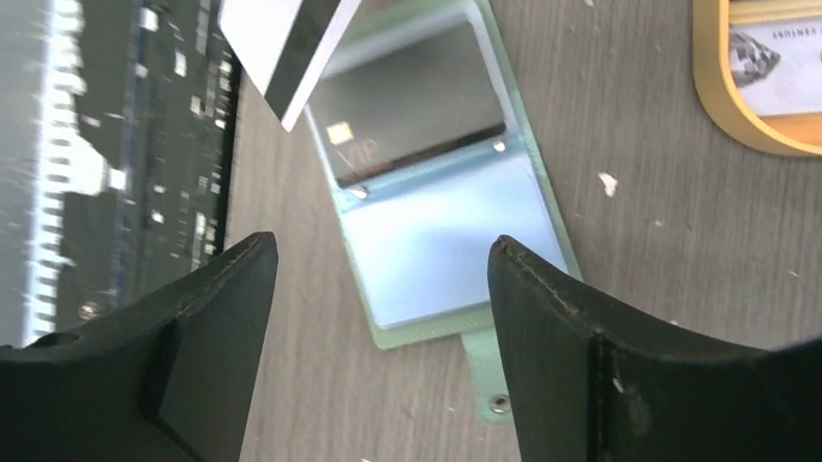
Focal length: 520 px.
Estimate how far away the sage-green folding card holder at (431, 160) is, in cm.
24.5
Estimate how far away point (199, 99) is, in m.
0.290
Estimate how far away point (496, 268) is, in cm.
14.0
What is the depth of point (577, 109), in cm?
23.7
